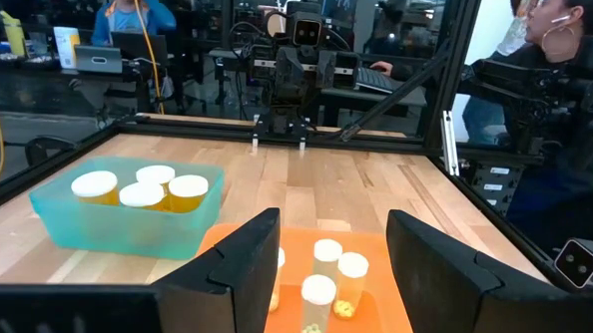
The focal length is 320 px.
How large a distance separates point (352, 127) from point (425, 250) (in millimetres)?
728

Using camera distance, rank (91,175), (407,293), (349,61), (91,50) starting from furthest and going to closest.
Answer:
(91,50), (349,61), (91,175), (407,293)

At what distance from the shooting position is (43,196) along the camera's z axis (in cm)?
35.7

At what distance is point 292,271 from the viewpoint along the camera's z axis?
13.39 inches

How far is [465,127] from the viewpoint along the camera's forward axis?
0.943m

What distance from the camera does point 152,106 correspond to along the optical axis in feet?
7.895

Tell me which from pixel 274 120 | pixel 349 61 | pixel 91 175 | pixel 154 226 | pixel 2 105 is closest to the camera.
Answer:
pixel 154 226

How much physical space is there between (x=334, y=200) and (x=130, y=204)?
0.305 metres

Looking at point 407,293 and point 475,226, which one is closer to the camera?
point 407,293

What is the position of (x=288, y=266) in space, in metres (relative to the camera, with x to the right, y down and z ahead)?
(-0.009, 0.105, 0.339)

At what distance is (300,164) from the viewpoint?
2.211 ft

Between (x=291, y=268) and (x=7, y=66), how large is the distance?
2.325 meters

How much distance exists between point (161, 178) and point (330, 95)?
82.7 cm

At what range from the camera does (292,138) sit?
30.01 inches

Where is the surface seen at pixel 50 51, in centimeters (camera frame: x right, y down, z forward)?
(-167.3, -78.4, 222.9)

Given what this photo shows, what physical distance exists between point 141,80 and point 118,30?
1.375 feet

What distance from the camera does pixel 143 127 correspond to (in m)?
0.770

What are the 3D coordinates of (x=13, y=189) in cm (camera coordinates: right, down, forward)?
(-40.9, 3.4, 47.3)

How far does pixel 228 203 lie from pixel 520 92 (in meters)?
0.728

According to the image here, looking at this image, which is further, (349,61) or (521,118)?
(521,118)

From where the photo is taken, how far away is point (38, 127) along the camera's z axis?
131.72 inches

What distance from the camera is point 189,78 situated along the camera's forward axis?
320.0 cm

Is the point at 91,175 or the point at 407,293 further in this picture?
the point at 91,175
